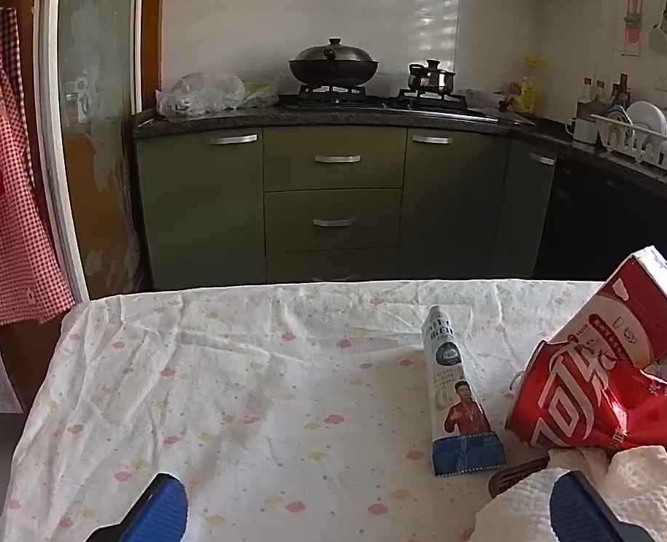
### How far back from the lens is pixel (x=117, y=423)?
I'd say 24.3 centimeters.

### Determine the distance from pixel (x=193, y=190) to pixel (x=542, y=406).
Looks like 133.9 centimeters.

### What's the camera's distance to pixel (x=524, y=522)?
Approximately 12.9 centimeters.

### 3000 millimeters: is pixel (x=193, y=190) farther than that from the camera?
no

